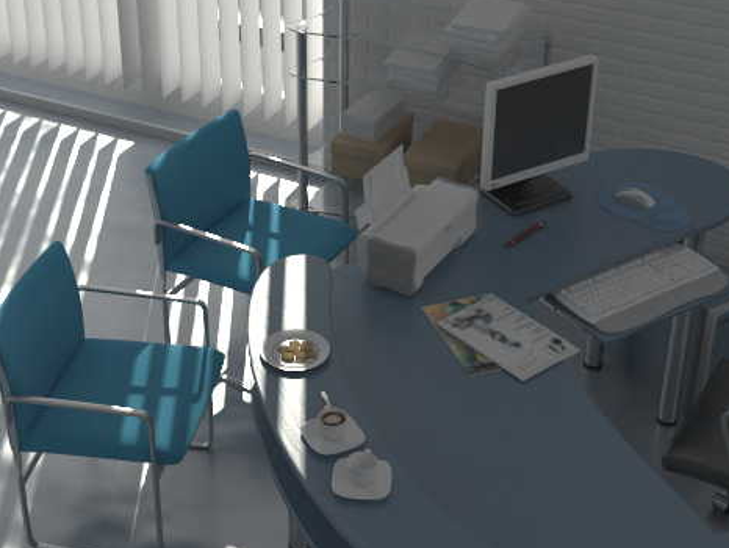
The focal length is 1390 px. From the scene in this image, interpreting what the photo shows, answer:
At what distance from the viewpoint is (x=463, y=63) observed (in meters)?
4.65

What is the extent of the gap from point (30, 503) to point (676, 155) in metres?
2.20

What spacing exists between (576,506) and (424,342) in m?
0.64

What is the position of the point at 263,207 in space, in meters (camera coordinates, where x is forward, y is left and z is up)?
(4.70, 0.34, 0.23)

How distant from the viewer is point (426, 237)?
11.8 ft

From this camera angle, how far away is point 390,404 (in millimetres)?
3263

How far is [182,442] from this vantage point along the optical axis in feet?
12.1

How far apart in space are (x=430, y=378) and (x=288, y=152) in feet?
8.76

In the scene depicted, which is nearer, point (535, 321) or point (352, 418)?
point (352, 418)

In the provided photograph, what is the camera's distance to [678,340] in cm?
423

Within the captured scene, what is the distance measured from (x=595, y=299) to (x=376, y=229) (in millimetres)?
608

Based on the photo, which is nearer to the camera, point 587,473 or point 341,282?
point 587,473

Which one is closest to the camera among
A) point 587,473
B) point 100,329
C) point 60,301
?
point 587,473

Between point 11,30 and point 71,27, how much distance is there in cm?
31

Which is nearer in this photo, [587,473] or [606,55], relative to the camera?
[587,473]

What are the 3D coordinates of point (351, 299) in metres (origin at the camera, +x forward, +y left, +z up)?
(3.62, 0.04, -0.07)

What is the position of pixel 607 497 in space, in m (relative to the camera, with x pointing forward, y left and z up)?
(3.02, -0.51, -0.47)

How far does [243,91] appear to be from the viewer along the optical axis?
5.71 m

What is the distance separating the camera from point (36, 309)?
12.4ft

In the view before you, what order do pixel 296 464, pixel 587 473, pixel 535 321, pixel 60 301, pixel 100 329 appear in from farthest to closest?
1. pixel 100 329
2. pixel 60 301
3. pixel 535 321
4. pixel 587 473
5. pixel 296 464

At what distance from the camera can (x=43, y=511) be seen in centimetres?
403

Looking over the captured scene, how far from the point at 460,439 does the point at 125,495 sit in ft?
4.38

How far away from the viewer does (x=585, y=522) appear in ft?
9.69
